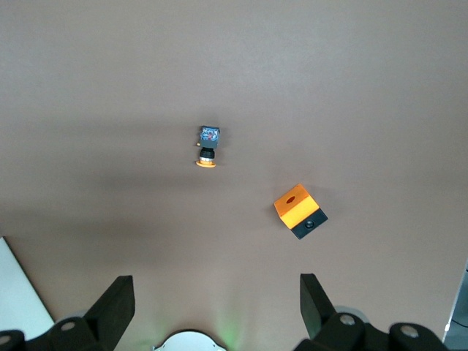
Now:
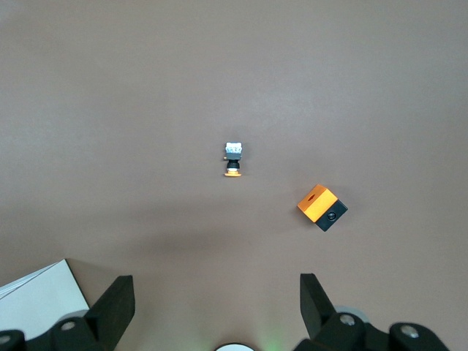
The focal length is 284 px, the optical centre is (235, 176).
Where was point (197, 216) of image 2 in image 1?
[160, 204]
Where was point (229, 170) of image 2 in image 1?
[202, 159]
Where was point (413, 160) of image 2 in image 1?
[404, 168]
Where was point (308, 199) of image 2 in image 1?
[287, 202]
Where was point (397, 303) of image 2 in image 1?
[357, 304]
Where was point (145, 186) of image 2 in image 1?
[102, 165]
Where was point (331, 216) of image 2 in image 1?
[309, 224]
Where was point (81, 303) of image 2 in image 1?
[24, 286]
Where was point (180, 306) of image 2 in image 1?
[136, 292]
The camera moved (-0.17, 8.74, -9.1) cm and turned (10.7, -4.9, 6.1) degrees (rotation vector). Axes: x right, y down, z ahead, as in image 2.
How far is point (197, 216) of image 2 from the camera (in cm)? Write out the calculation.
Match in image 1: (160, 204)
Lens distortion: small
Corrected for the turn = (160, 204) rotated by (-10.7, 4.9, -6.1) degrees = (189, 265)
Parallax in y = 265 − 216 = 49 px
Pixels from centre = 265 − 176 = 89 px
Depth = (focal length × move down − pixels from centre × move ahead) / parallax = (284 × 8.74 − 89 × (-9.1)) / 49 = (2482.16 − (-809.9)) / 49 = 3292.06 / 49 = 67.2 cm
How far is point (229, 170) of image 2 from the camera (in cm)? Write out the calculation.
Match in image 1: (202, 159)
Lens distortion: small
Corrected for the turn = (202, 159) rotated by (-10.7, 4.9, -6.1) degrees = (228, 214)
Parallax in y = 214 − 170 = 44 px
Pixels from centre = 214 − 176 = 38 px
Depth = (focal length × move down − pixels from centre × move ahead) / parallax = (284 × 8.74 − 38 × (-9.1)) / 44 = (2482.16 − (-345.8)) / 44 = 2827.96 / 44 = 64.3 cm
